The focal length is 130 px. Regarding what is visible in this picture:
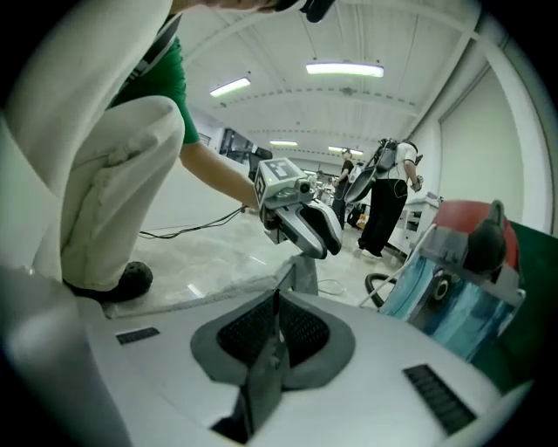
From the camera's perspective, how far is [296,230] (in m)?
0.18

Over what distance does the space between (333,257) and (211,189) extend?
44.29 inches

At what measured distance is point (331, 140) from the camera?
426.8 centimetres

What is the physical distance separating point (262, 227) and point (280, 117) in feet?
13.67

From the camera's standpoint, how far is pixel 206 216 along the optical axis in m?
1.01

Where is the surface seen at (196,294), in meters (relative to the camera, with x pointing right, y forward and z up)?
(-0.255, 0.349, -0.218)

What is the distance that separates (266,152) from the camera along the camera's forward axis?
89.36 inches

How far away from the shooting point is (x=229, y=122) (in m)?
4.25

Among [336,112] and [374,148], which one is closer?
[336,112]

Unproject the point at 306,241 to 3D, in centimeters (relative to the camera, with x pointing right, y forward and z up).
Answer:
(3.8, 17.1, -2.1)

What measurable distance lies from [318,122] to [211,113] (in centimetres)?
378.5

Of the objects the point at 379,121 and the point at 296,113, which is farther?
the point at 296,113

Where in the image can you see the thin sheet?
[261,384]

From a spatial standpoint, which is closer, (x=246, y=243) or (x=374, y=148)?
(x=246, y=243)

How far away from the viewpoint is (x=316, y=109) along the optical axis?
9.096 ft

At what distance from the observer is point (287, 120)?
3.64m

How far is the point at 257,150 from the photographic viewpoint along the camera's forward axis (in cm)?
219.0

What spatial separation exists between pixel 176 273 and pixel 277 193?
47.2cm
